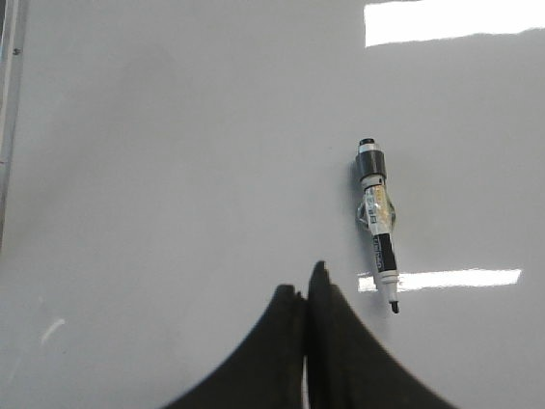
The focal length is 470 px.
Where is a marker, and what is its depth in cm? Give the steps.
Location: (376, 209)
Edge pixels: (372, 139), (379, 278)
Size in pixels = sqrt((379 - 372)^2 + (278 - 139)^2) = 139 px
Physical size ≈ 11.0 cm
Depth = focal length * physical size / size in pixels = 470 * 11.0 / 139 = 37.2 cm
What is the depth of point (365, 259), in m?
0.376
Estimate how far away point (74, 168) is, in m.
0.405
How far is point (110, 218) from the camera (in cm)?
39.3
